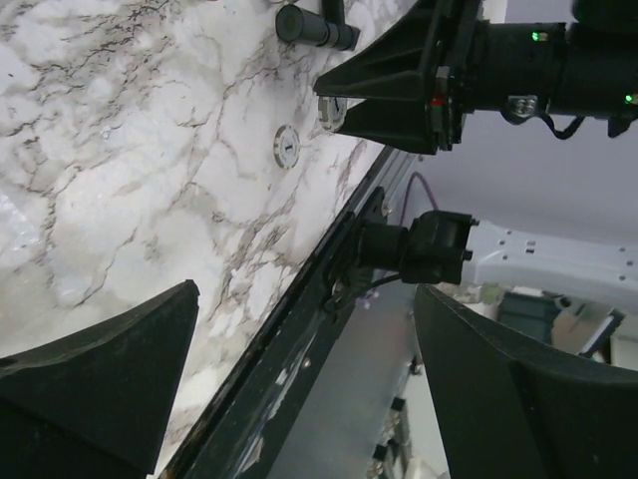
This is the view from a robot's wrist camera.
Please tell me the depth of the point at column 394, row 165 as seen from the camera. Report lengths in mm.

roughly 643 mm

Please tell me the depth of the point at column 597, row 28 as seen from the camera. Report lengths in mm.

roughly 216 mm

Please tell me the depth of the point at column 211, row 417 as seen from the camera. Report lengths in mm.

roughly 326 mm

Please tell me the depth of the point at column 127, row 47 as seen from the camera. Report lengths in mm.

roughly 213 mm

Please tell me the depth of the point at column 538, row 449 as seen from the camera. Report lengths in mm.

roughly 66 mm

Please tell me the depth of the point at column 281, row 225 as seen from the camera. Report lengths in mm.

roughly 375 mm

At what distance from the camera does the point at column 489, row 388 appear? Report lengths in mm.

roughly 83 mm

